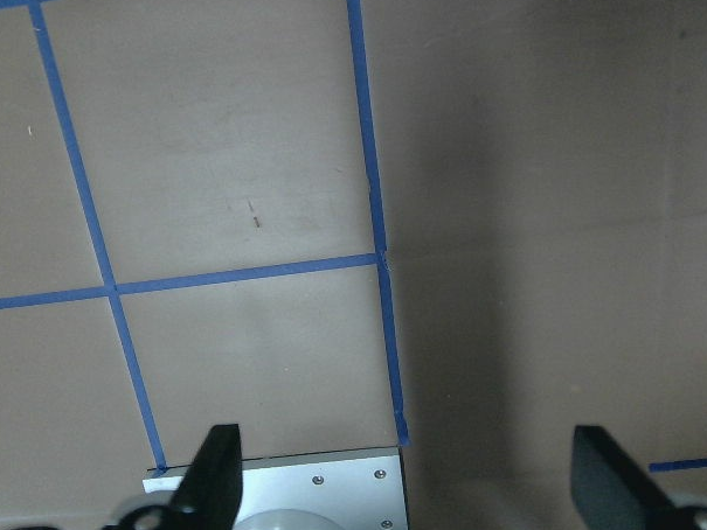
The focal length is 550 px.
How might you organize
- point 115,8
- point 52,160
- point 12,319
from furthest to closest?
1. point 12,319
2. point 52,160
3. point 115,8

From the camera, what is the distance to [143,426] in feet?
1.733

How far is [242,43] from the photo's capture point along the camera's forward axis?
41.4 centimetres

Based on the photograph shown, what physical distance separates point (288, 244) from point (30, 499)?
387 mm

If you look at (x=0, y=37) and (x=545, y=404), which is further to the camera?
(x=545, y=404)

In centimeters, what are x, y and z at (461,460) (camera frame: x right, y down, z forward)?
(10.5, 19.1, 53.5)

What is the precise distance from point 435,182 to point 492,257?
0.083 metres

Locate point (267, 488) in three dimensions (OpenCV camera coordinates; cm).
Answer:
(-8.3, 21.5, 52.6)

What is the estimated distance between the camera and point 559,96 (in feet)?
1.390

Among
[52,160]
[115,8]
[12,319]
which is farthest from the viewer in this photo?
[12,319]

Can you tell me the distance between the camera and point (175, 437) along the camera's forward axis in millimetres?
531

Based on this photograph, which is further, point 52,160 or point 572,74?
point 52,160

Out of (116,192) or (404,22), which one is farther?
(116,192)

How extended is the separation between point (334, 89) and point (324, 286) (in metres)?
0.165

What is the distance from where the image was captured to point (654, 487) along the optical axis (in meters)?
0.108

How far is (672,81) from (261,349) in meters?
0.405

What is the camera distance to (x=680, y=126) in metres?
0.430

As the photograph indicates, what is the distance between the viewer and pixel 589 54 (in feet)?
1.356

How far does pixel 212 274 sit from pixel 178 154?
10.5 centimetres

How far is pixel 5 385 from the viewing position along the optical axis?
516 mm

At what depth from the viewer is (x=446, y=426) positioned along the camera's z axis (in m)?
0.522

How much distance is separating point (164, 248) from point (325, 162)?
0.516 feet

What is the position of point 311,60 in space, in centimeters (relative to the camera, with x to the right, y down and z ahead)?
(-3.2, -15.7, 41.8)
